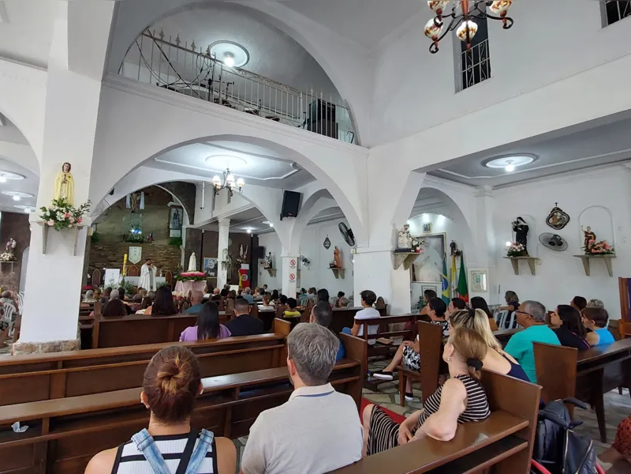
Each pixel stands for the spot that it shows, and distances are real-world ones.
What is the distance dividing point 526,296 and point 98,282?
1255 cm

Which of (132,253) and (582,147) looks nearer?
(582,147)

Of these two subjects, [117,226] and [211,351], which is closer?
[211,351]

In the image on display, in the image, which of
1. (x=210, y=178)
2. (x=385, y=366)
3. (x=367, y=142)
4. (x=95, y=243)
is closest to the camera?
(x=385, y=366)

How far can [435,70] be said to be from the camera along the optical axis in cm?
574

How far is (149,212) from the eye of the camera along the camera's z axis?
14235 mm

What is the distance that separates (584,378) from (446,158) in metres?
3.06

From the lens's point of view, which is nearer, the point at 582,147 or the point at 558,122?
the point at 558,122

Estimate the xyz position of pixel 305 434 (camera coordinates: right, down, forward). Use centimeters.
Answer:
(-4, 74, 139)

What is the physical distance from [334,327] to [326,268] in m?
6.92

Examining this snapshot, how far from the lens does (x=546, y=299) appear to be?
7.47 m

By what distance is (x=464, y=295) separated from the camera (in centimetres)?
826

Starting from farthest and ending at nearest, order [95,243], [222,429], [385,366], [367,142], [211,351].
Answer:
[95,243], [367,142], [385,366], [211,351], [222,429]

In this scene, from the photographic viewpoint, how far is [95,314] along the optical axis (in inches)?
174

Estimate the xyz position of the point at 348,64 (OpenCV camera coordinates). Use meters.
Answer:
(0.52, -2.87, 6.27)

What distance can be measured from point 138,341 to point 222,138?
2.82 m

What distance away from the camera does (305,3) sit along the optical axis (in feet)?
17.9

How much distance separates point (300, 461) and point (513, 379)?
1.24m

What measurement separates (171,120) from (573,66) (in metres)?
4.63

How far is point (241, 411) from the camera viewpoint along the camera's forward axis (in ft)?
8.74

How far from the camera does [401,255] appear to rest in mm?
6171

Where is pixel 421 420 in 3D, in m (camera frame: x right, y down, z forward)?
(0.59, 1.03, 2.15)

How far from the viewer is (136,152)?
418 centimetres
